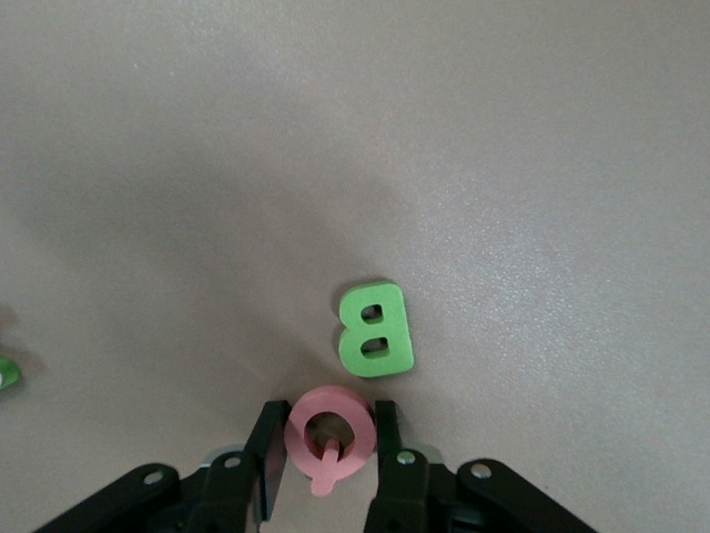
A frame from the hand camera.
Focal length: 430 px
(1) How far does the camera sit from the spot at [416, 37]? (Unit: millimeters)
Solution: Its depth is about 144 millimeters.
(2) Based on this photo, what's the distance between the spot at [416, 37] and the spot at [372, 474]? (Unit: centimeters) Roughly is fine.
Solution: It's about 16 centimeters.
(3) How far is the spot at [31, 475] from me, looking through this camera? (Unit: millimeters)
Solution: It's 160 millimeters away.
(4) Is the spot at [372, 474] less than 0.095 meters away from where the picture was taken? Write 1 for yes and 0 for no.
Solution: 0
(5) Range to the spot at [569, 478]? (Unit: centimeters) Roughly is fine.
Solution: Around 16 centimeters.
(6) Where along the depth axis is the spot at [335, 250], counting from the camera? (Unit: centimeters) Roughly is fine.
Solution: 15 centimeters, roughly.
